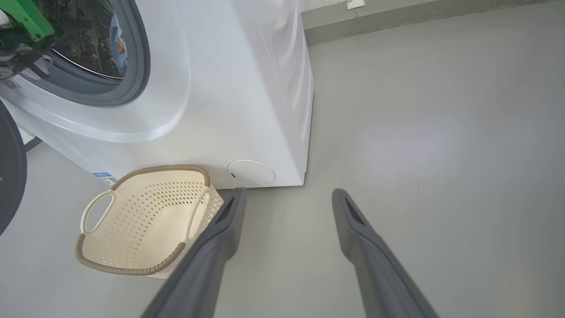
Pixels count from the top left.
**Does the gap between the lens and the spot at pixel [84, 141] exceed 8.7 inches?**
Yes.

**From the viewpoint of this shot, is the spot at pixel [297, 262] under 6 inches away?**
No.

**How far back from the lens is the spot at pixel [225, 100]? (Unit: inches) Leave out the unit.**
12.3

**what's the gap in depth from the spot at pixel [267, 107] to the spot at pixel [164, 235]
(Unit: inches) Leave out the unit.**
8.2

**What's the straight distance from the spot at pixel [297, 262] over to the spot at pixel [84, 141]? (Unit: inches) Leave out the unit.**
19.4

